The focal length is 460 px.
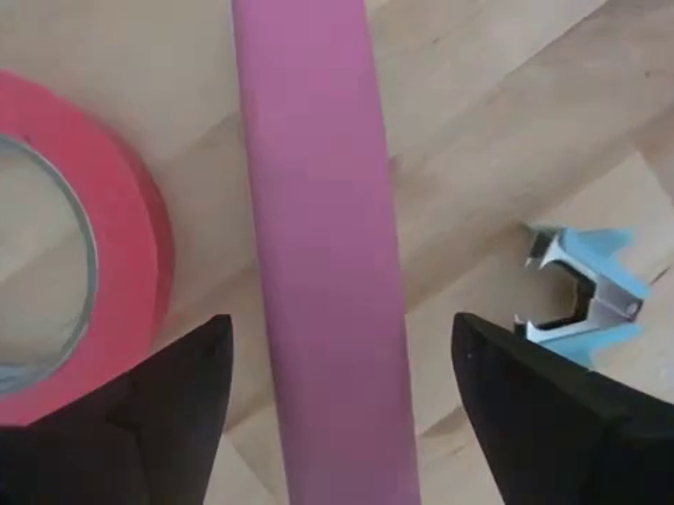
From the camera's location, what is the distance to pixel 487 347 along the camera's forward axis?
0.091 meters

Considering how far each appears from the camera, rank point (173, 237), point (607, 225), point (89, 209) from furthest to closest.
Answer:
1. point (607, 225)
2. point (173, 237)
3. point (89, 209)

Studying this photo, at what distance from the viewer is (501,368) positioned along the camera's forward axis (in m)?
0.087

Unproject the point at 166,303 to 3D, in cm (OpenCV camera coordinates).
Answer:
(-5.8, 1.7, 15.1)

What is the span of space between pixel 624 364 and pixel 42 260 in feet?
0.725

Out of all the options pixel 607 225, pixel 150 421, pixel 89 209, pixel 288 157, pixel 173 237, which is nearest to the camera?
pixel 150 421

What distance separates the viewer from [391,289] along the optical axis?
104mm

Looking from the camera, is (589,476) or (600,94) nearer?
(589,476)

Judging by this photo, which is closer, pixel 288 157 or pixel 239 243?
pixel 288 157

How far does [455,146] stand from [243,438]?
13.3cm

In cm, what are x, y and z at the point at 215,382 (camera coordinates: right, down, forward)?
(-2.4, 2.5, 8.6)

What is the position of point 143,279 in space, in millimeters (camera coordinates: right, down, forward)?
(-58, 8, 133)

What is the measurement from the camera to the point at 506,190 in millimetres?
173

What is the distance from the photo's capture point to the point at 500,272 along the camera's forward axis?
175mm

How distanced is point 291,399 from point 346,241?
37 mm

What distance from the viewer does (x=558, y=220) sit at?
0.177 metres

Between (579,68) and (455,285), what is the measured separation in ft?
0.302

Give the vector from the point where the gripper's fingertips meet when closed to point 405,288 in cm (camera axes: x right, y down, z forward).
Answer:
(2.2, -0.6, 6.1)

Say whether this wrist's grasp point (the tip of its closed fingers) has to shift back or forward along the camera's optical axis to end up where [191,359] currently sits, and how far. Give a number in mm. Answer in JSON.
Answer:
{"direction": "back", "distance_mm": 34}

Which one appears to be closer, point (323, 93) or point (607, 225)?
point (323, 93)

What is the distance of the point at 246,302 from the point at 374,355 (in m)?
0.073

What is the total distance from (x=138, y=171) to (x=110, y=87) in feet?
0.124

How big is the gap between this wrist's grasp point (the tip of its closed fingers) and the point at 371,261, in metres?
0.019

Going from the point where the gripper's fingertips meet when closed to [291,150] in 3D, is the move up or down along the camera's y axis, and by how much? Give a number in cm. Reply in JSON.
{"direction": "up", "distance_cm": 4.2}

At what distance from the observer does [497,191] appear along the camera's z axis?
0.567 ft

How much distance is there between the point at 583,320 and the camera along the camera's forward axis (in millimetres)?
164

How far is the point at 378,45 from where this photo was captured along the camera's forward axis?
16.3 centimetres
